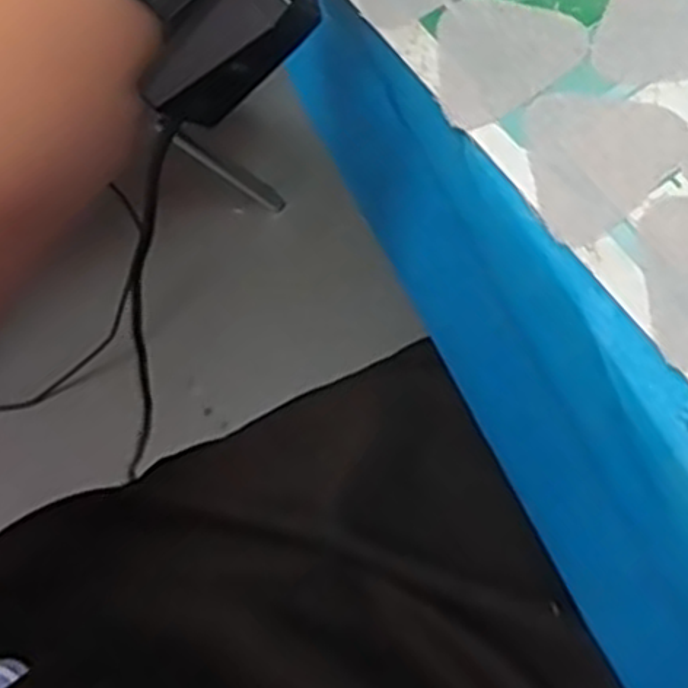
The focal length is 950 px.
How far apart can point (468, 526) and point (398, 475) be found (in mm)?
39

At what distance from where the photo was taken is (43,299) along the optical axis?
3.540 feet

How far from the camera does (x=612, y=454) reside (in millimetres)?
335

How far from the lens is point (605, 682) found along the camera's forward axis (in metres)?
0.415

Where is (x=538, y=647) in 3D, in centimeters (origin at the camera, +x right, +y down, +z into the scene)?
(8.5, 12.5, 42.8)

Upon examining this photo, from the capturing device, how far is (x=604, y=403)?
32.4 centimetres

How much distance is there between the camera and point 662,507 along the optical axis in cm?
32.0

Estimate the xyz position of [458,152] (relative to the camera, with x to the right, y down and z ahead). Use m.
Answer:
(0.043, -0.073, 0.354)

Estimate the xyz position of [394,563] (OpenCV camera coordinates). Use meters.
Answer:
(0.025, 0.092, 0.445)

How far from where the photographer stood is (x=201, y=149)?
3.867 feet

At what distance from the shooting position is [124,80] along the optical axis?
1.192 feet

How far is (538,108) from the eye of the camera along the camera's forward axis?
1.124ft

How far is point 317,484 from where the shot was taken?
467 millimetres

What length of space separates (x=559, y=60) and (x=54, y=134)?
191 mm
